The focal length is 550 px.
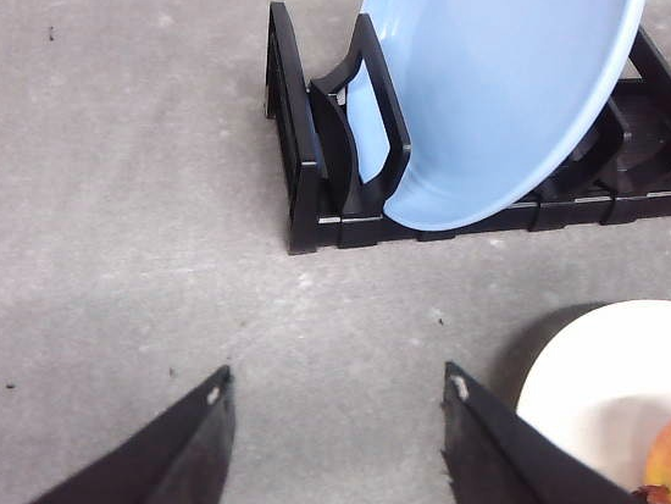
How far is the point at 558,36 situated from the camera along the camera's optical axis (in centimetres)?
24.5

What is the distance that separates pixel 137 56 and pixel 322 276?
0.21 metres

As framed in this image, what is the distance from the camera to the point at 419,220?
0.29 m

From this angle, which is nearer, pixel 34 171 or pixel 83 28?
pixel 34 171

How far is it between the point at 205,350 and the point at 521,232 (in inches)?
8.23

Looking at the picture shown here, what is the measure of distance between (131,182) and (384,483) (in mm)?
221

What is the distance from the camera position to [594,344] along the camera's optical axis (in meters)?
0.31

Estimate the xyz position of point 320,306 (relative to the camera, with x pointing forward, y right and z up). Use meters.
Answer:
(0.309, -0.008, -0.031)

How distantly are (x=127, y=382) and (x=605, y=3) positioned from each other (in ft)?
0.88

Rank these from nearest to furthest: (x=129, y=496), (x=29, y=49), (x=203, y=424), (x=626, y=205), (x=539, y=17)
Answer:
(x=129, y=496)
(x=203, y=424)
(x=539, y=17)
(x=626, y=205)
(x=29, y=49)

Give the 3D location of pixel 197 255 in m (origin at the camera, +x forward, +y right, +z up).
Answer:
(0.314, -0.078, -0.002)

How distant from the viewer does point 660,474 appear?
0.837ft

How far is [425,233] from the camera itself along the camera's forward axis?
33.4 cm

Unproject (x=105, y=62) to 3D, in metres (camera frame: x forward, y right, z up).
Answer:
(0.382, -0.157, 0.129)

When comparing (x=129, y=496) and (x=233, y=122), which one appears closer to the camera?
(x=129, y=496)

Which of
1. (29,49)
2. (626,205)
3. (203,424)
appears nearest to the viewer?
(203,424)

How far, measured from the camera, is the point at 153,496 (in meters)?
0.08

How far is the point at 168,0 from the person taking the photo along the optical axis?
0.42m

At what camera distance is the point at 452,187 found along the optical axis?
298 millimetres

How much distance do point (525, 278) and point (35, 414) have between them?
272 millimetres

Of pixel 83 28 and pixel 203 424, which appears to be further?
pixel 83 28

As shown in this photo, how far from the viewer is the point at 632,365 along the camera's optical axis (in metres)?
0.31

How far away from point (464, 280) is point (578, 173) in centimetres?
9.4
